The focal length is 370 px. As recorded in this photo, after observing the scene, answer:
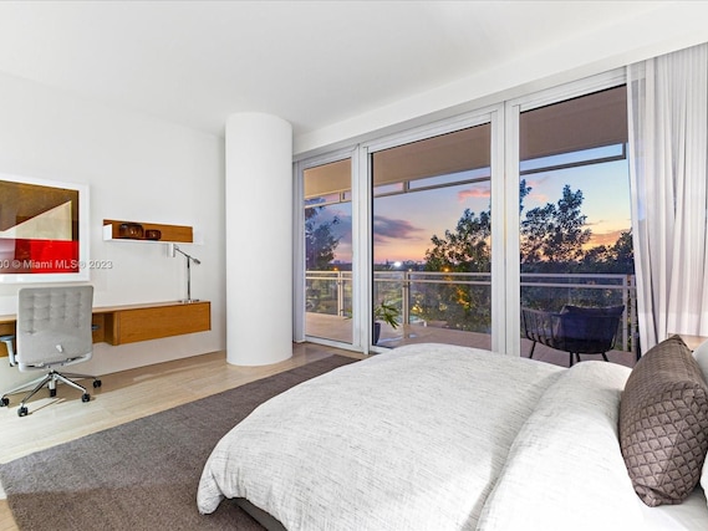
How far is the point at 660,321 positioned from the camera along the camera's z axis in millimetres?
2534

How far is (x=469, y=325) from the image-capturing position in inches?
144

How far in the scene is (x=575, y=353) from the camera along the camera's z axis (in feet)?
10.1

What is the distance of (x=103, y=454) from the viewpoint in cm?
211

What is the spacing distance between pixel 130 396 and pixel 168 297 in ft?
4.35

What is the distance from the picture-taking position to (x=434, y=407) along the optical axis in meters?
1.41

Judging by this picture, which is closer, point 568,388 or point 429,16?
point 568,388

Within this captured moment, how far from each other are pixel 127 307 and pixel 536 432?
12.1 feet

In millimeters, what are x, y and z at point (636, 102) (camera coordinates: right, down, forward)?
(2000, -1155, 2658)

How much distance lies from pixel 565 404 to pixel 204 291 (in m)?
4.16

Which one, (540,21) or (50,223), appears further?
(50,223)

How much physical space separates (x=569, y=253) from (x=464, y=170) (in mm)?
1221

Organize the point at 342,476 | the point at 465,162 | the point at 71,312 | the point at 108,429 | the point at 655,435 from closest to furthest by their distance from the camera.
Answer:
1. the point at 655,435
2. the point at 342,476
3. the point at 108,429
4. the point at 71,312
5. the point at 465,162

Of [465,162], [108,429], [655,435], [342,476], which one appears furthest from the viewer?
[465,162]

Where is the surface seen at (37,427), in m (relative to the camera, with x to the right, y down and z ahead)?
(-2.14, 1.10, 2.50)

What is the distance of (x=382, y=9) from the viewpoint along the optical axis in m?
2.40

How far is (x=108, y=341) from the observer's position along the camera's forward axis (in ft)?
11.3

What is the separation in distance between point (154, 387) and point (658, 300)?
4.03m

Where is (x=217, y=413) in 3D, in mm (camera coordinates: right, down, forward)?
(-996, 1077, 2700)

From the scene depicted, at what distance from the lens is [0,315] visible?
10.2 ft

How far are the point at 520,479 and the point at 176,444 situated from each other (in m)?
2.06

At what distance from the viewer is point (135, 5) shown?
232cm

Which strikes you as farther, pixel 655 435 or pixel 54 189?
pixel 54 189
